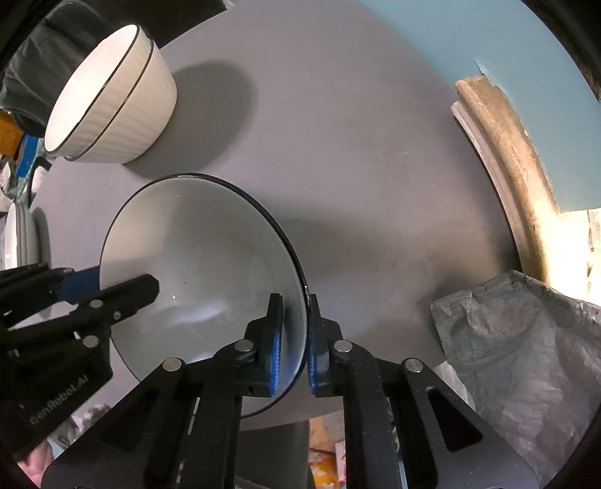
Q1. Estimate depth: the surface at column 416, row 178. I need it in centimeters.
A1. The depth is 11.8 centimeters.

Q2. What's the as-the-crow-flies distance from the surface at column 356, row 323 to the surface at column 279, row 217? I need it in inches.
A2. I'd say 2.9 inches.

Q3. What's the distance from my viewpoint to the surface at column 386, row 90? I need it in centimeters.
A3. About 12.0 centimeters.

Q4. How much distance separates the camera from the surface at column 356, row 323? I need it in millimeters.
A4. Maybe 123 millimeters.

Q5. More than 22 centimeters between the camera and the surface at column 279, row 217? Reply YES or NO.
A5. NO.

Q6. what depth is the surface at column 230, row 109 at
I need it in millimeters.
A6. That's 137 millimeters.

